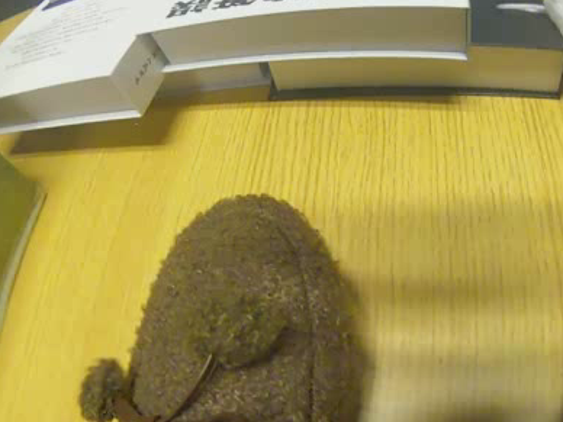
Operator: Give me the depth of pixel column 34, row 376. Use a full sentence.
Robot: Pixel column 34, row 376 has a depth from the camera of 0.23 meters.
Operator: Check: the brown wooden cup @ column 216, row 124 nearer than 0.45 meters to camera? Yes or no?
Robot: I can't see the brown wooden cup here.
Operator: Where in the image can you see a wooden table?
Robot: column 482, row 176
